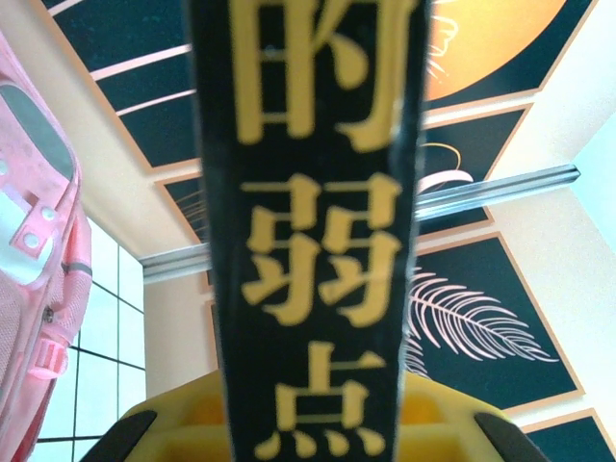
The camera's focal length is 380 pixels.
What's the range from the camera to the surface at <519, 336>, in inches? about 27.2 in
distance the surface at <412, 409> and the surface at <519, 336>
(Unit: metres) about 0.737 m
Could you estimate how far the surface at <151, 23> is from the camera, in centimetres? about 38.1 cm
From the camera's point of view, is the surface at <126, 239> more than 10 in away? yep
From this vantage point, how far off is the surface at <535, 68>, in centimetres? about 55.8 cm
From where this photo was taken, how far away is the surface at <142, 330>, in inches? about 26.4 in
